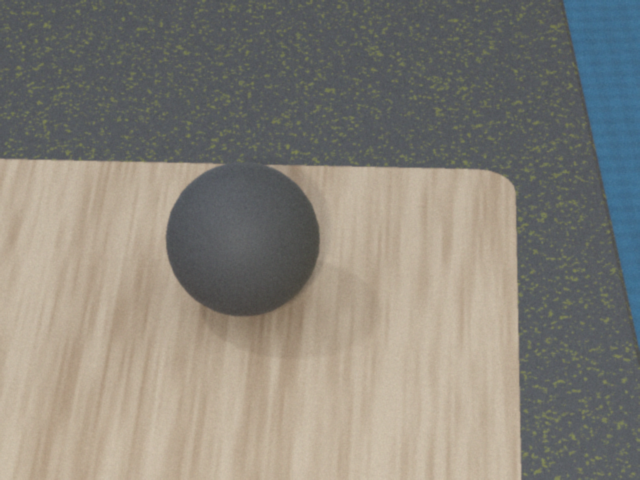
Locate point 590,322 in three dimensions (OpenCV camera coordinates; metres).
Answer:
(0.100, 0.030, 0.921)

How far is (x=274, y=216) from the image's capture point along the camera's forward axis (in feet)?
2.924

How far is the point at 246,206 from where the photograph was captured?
35.03 inches

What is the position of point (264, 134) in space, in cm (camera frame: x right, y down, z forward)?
(-2.3, -4.3, 101.7)

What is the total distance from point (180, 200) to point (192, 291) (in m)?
0.033

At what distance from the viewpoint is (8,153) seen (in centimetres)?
100.8

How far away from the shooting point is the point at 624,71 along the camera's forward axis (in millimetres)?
2525

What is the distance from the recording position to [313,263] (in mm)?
908

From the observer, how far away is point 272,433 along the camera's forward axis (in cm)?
87.5

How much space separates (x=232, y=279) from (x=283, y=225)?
2.7 centimetres

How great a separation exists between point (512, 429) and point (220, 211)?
0.424ft

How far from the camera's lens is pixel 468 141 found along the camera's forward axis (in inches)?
39.83

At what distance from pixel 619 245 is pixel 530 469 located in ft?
4.782

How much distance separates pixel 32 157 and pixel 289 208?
0.154 meters

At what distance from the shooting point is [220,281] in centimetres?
89.3

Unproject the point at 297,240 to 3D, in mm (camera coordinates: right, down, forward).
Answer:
(-8, 0, 896)

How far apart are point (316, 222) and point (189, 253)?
49mm

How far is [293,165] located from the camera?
3.278 ft
